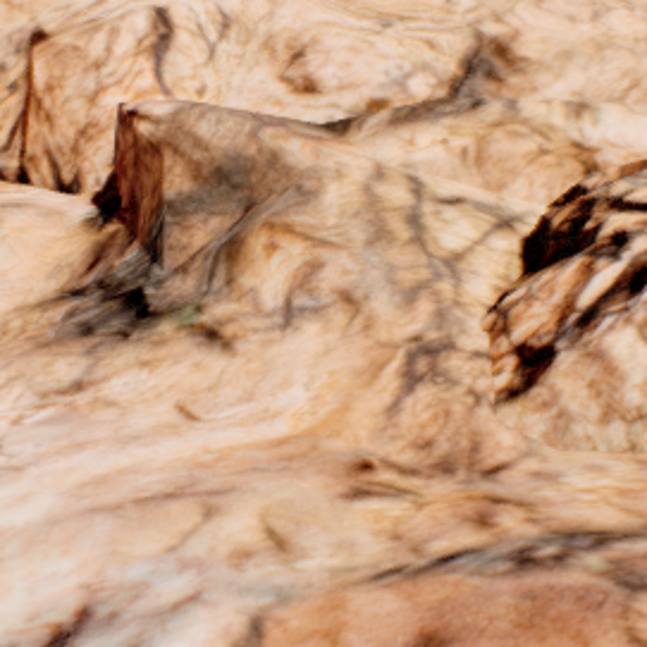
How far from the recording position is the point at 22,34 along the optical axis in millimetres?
17595

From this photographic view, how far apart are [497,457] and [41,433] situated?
3759mm

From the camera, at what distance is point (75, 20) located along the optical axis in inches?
627

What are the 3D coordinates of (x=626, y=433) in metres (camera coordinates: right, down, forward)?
(1.92, 0.68, 5.14)

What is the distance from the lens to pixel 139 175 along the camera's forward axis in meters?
10.8

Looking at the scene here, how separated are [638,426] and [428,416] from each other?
146 centimetres

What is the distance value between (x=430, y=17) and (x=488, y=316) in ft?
29.9

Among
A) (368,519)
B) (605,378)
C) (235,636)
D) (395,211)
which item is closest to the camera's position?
(235,636)

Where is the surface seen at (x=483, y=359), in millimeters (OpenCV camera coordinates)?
(1275, 266, 6369)

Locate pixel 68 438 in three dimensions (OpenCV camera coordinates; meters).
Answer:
(-2.14, 0.94, 6.29)

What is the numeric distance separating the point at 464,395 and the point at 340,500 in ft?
5.25

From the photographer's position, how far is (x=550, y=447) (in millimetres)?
5427

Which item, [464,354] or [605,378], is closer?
[605,378]

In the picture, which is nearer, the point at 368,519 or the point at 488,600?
the point at 488,600

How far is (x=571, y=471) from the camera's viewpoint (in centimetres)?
479

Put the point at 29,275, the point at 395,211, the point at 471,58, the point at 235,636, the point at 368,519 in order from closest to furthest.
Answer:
1. the point at 235,636
2. the point at 368,519
3. the point at 395,211
4. the point at 29,275
5. the point at 471,58

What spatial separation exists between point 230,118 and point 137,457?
20.4ft

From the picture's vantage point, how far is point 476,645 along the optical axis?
109 inches

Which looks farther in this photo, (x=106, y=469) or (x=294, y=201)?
(x=294, y=201)

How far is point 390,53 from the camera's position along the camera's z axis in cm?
1267

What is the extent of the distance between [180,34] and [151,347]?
7.76 m

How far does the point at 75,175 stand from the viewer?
43.5 ft

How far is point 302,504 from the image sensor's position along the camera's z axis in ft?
15.9
